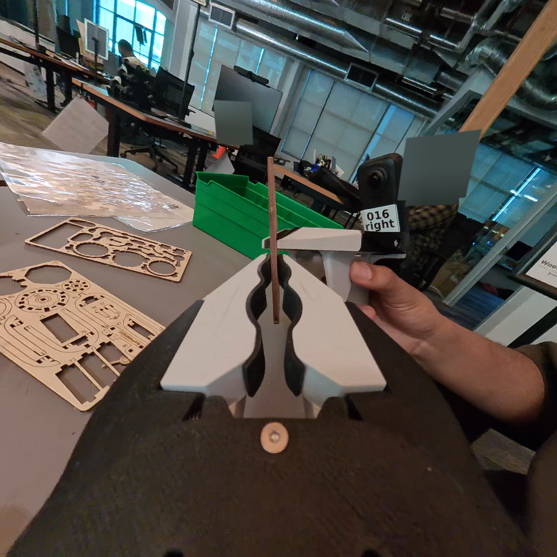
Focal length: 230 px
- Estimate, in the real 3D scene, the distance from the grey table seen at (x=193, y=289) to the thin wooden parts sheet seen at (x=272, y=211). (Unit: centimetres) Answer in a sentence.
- The thin wooden parts sheet seen at (x=272, y=211) lies at a distance from the grey table seen at (x=193, y=289) of about 21.8 centimeters.
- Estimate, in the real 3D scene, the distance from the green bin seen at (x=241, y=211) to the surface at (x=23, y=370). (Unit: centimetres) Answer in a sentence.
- The surface at (x=23, y=370) lies at a distance from the green bin seen at (x=241, y=211) of about 33.3 centimeters.
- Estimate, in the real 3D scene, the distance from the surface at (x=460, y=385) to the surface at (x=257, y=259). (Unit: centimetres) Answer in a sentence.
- The surface at (x=257, y=259) lies at a distance from the surface at (x=460, y=385) of about 26.7 centimeters.
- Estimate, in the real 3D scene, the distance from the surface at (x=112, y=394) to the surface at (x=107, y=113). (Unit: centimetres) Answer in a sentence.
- The surface at (x=107, y=113) lies at a distance from the surface at (x=112, y=394) of about 374.4 centimeters.
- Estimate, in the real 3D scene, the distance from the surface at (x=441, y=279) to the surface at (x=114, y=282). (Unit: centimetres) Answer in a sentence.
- The surface at (x=114, y=282) lies at a distance from the surface at (x=441, y=279) of about 454.5 centimeters.
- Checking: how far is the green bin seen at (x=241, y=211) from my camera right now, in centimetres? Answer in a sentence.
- The estimated depth of the green bin seen at (x=241, y=211) from the camera is 41.7 centimeters.
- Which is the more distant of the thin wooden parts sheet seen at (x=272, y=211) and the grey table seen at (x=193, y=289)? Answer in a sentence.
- Of the thin wooden parts sheet seen at (x=272, y=211) and the grey table seen at (x=193, y=289), the more distant from the viewpoint is the grey table.
